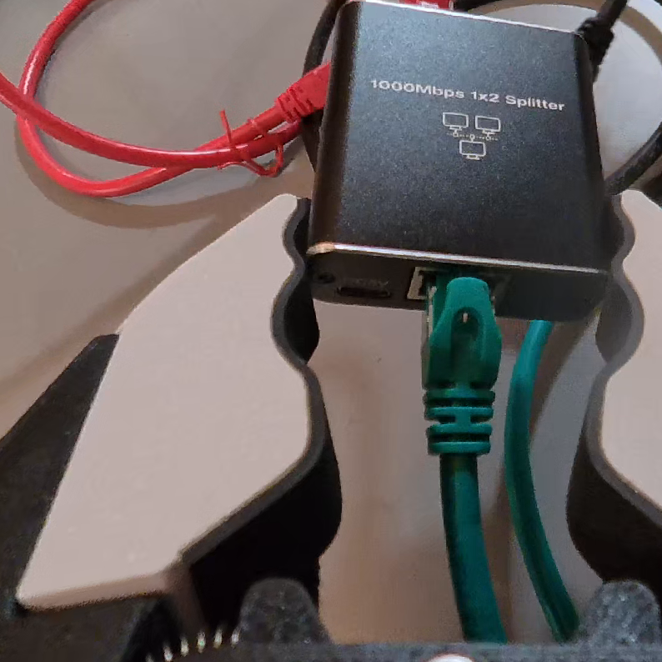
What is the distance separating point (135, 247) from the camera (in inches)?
9.72

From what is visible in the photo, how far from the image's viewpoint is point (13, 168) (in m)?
0.29

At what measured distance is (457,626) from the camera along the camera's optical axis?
6.32 inches

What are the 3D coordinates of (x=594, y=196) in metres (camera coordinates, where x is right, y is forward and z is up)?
(0.048, 0.111, 0.024)

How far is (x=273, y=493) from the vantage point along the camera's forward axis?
75 millimetres

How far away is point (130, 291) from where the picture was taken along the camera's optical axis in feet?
0.78

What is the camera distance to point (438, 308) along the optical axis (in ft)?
0.35

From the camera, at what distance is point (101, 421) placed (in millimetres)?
86

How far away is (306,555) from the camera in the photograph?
0.08m

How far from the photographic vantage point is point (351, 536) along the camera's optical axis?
0.585ft
